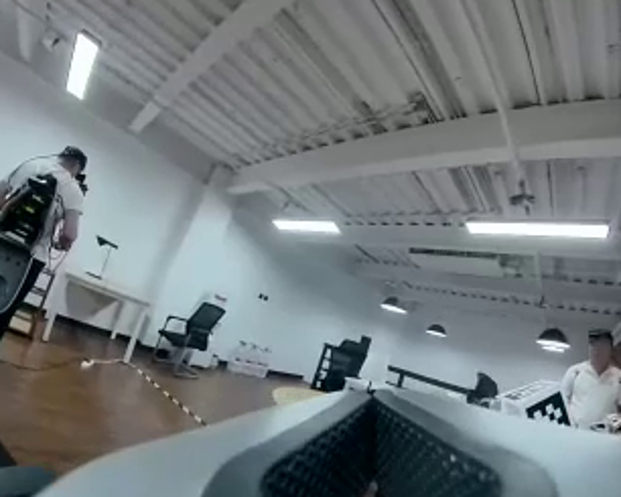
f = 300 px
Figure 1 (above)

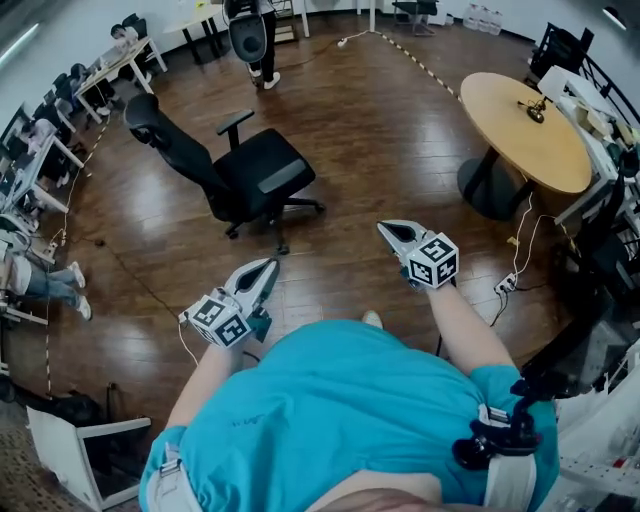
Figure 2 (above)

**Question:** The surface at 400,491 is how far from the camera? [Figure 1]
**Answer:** 7.9 centimetres

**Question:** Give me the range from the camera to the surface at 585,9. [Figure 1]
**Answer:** 111.9 centimetres

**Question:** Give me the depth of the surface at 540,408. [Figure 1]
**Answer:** 24.6 centimetres

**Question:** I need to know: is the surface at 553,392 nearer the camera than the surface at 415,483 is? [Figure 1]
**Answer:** no

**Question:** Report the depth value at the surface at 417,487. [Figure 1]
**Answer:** 7.3 centimetres

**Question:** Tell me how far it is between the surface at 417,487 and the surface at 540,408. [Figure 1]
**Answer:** 28.5 centimetres

